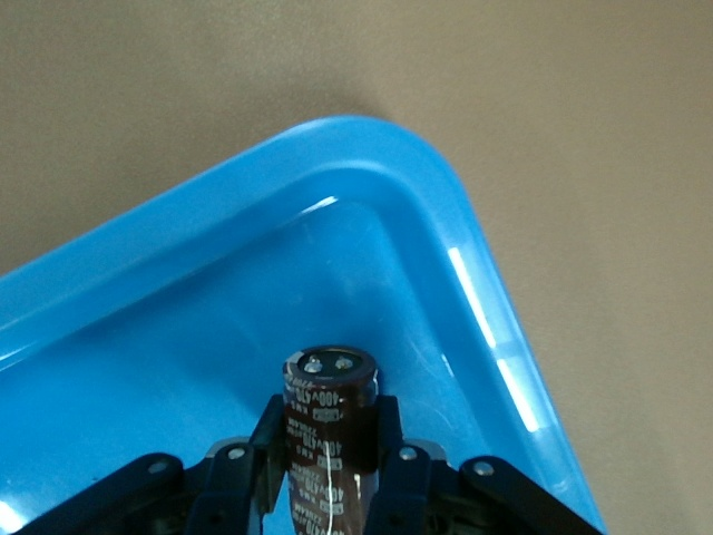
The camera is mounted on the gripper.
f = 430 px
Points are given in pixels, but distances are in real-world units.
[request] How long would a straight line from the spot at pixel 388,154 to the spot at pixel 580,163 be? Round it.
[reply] around 8 cm
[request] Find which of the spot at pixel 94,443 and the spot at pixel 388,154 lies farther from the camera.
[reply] the spot at pixel 94,443
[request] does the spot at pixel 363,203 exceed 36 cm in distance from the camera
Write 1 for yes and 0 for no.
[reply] 0
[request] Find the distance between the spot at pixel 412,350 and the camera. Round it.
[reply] around 16 cm
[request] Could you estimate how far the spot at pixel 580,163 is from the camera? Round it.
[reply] around 15 cm
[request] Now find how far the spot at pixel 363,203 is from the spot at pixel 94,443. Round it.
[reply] around 14 cm
